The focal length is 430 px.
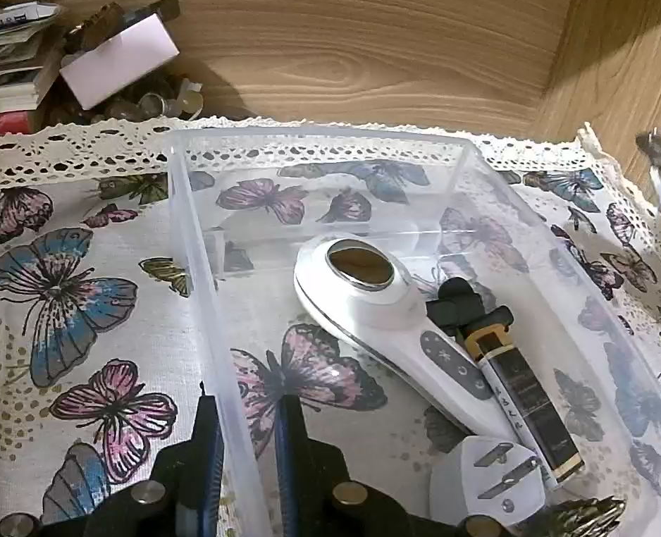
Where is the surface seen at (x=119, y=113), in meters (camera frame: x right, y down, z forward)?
(-0.128, -0.101, 0.237)

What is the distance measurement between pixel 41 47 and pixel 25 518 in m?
0.247

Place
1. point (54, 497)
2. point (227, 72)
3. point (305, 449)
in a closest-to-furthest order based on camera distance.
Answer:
point (305, 449), point (54, 497), point (227, 72)

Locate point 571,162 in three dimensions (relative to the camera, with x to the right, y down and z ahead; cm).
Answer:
(27.3, -12.0, 42.1)

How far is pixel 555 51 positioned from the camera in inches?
16.73

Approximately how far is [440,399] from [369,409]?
0.031m

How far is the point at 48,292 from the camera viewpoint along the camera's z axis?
180mm

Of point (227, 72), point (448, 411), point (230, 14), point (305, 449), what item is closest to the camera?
point (305, 449)

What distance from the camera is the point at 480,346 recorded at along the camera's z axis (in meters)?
0.196

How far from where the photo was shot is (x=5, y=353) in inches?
6.02

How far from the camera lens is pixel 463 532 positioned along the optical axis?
0.066 m

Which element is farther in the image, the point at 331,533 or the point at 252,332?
the point at 252,332

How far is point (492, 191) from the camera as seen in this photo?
0.220 meters

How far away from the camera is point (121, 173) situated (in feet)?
0.774

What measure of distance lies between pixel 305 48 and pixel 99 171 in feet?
0.697

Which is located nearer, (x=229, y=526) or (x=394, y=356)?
(x=229, y=526)

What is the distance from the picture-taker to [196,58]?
1.026ft

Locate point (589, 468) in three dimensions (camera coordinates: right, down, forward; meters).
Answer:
(0.140, 0.097, 0.178)

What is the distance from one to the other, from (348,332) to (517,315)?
126 mm

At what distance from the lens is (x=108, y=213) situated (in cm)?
22.5

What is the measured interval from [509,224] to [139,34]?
24.3cm

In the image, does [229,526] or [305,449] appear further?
[229,526]
